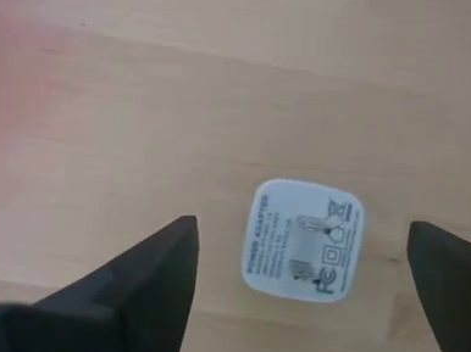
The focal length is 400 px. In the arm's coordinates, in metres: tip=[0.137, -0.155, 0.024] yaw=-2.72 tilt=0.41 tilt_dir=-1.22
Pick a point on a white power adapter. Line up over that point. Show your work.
White power adapter: at (304, 241)
Spot straight below the gripper: (307, 234)
Error right in the picture ≈ 0.000 m
Error up in the picture ≈ -0.003 m
Picture right, in the arm's axes = (cos(yaw), sin(yaw)) = (cos(-2.72), sin(-2.72)) = (-0.912, -0.409)
Picture up, in the arm's axes = (-sin(yaw), cos(yaw)) = (0.409, -0.912)
Move = error right * picture right + error up * picture up = 0.000 * (-0.912, -0.409) + (-0.003) * (0.409, -0.912) = (-0.001, 0.003) m
New position = tip + move = (0.137, -0.155) + (-0.001, 0.003) = (0.136, -0.152) m
Length of the move = sqrt((-0.001)^2 + 0.003^2) = 0.003 m
Lined up already (within 0.02 m)? 0.003 < 0.02, so yes
